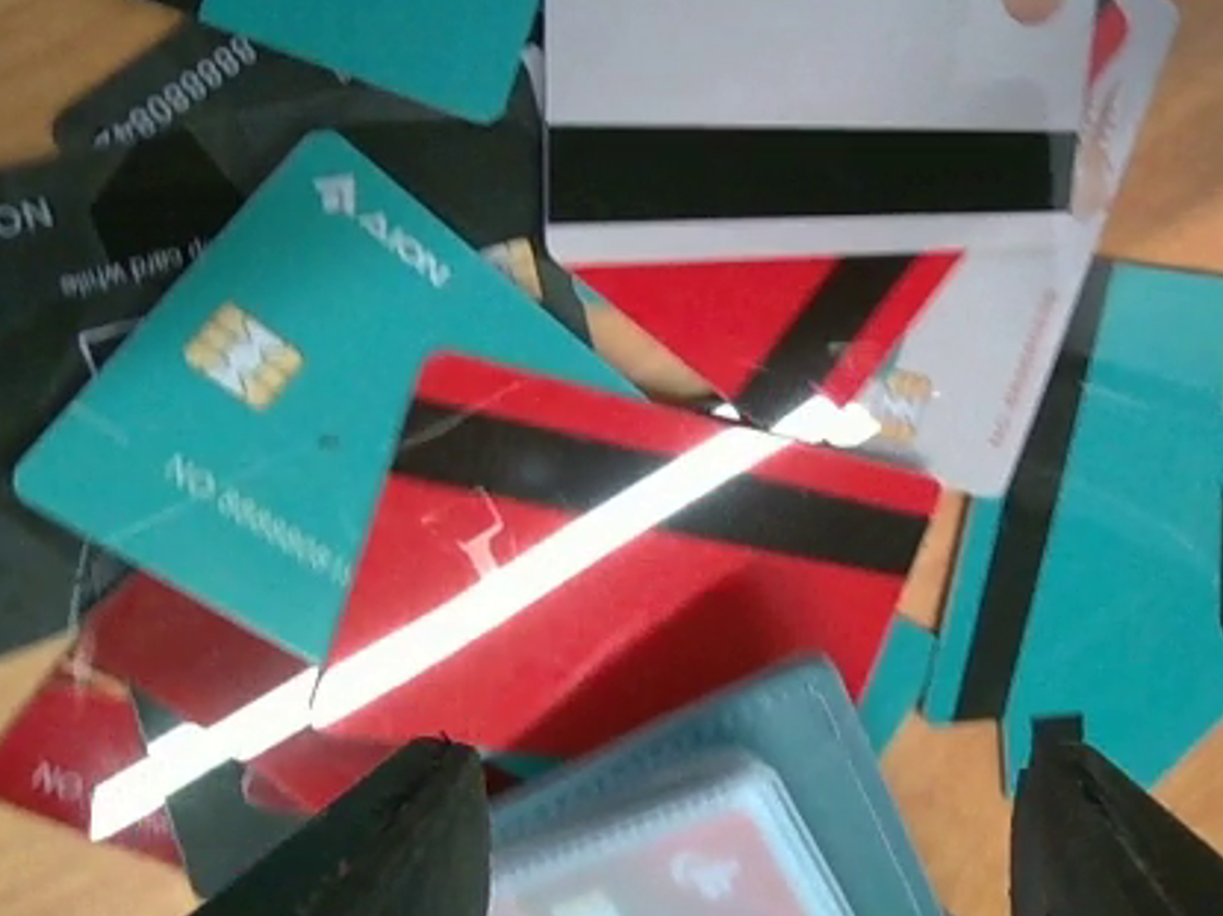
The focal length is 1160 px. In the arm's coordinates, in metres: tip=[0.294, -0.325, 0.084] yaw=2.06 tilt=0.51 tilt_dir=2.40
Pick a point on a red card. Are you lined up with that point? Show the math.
Red card: pixel (511, 625)
Spot straight below the gripper: (511, 517)
Gap right in the image ≈ 0.000 m
Gap up in the image ≈ -0.016 m
Image right, in the arm's axes = (cos(yaw), sin(yaw)) = (cos(2.06), sin(2.06)) = (-0.470, 0.883)
Image up, in the arm's axes = (-sin(yaw), cos(yaw)) = (-0.883, -0.470)
Move = gap right * image right + gap up * image up = 0.000 * (-0.470, 0.883) + (-0.016) * (-0.883, -0.470) = (0.014, 0.008) m
Target = tip + move = (0.294, -0.325) + (0.014, 0.008) = (0.308, -0.317) m
Length of the move = sqrt(0.014^2 + 0.008^2) = 0.016 m
Lined up (within 0.02 m)? 0.016 < 0.02, so yes
